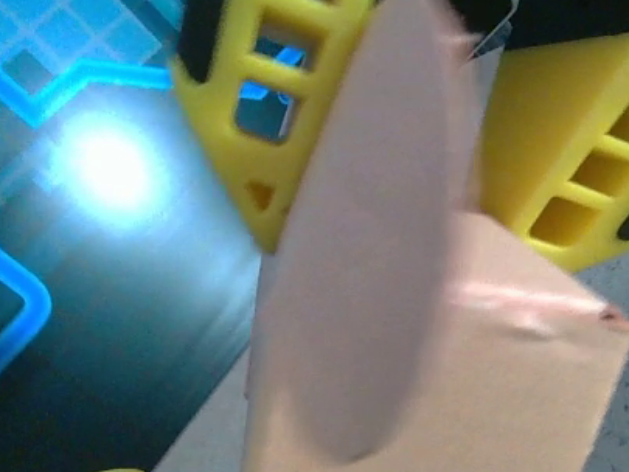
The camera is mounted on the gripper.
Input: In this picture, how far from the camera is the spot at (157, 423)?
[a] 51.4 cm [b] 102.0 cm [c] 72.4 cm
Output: a
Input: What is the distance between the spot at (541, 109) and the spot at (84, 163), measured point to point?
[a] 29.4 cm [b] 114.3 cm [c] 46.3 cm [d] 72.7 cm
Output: c
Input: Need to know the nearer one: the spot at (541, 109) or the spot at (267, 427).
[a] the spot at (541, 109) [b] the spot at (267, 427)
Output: b
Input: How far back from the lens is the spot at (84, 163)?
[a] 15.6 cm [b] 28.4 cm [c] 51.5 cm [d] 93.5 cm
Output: c
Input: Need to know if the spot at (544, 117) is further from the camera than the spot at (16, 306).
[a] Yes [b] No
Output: b
